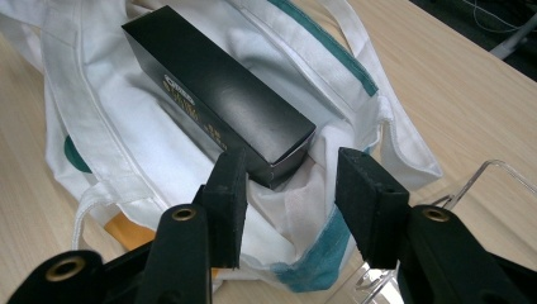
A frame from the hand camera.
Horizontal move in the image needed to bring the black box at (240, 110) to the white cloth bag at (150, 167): left.
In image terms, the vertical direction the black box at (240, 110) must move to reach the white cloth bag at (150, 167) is down.
